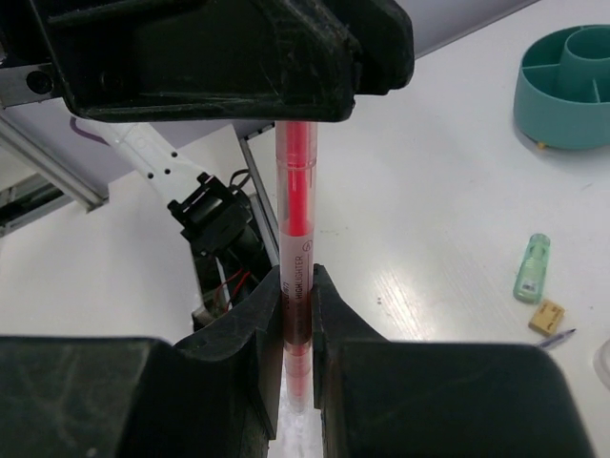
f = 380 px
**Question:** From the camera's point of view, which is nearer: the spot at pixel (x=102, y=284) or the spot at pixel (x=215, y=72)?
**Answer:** The spot at pixel (x=215, y=72) is closer to the camera.

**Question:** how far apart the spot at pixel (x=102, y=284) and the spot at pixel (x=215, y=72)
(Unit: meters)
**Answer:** Just about 0.620 m.

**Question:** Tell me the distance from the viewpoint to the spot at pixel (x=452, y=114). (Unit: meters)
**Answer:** The spot at pixel (x=452, y=114) sits about 0.588 m away.

